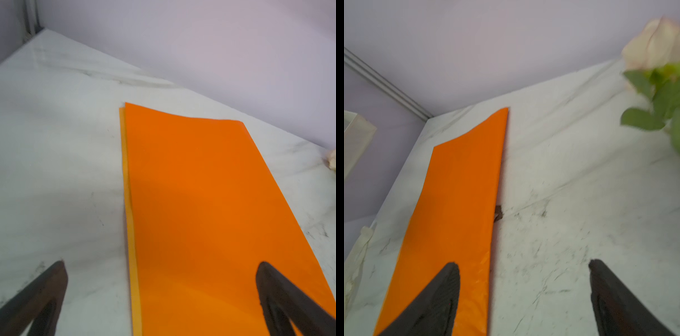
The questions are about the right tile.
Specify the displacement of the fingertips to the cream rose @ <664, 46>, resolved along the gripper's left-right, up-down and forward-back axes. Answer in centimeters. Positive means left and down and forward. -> [-15.4, -10.2, 16.8]
